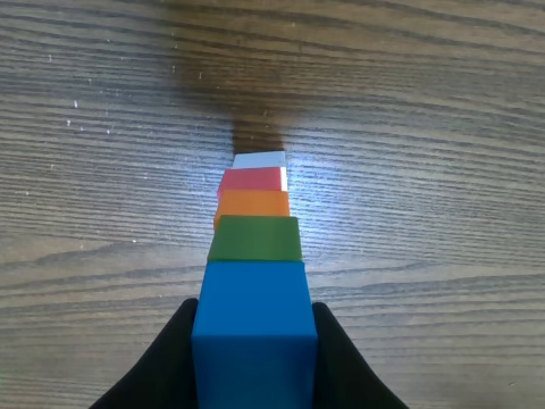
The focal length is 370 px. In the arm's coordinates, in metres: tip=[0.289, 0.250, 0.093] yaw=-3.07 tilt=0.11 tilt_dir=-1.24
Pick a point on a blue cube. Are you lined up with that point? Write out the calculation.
Blue cube: pixel (253, 318)
Spot straight below the gripper: (259, 322)
Error right in the image ≈ -0.001 m
Error up in the image ≈ 0.013 m
Image right, in the arm's axes = (cos(yaw), sin(yaw)) = (cos(-3.07), sin(-3.07)) = (-0.997, -0.072)
Image up, in the arm's axes = (-sin(yaw), cos(yaw)) = (0.072, -0.997)
Move = error right × image right + error up × image up = -0.001 × (-0.997, -0.072) + 0.013 × (0.072, -0.997) = (0.002, -0.013) m
New position = tip + move = (0.289, 0.250) + (0.002, -0.013) = (0.291, 0.237) m
Length of the move = √(0.002² + (-0.013)²) = 0.013 m
Lined up (within 0.02 m)? 0.013 < 0.02, so yes
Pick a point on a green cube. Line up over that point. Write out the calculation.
Green cube: pixel (254, 238)
Spot straight below the gripper: (259, 322)
Error right in the image ≈ -0.003 m
Error up in the image ≈ 0.017 m
Image right, in the arm's axes = (cos(yaw), sin(yaw)) = (cos(-3.07), sin(-3.07)) = (-0.997, -0.072)
Image up, in the arm's axes = (-sin(yaw), cos(yaw)) = (0.072, -0.997)
Move = error right × image right + error up × image up = -0.003 × (-0.997, -0.072) + 0.017 × (0.072, -0.997) = (0.004, -0.017) m
New position = tip + move = (0.289, 0.250) + (0.004, -0.017) = (0.293, 0.233) m
Length of the move = √(0.004² + (-0.017)²) = 0.017 m
Lined up to begin with (within 0.02 m)? 0.017 < 0.02, so yes
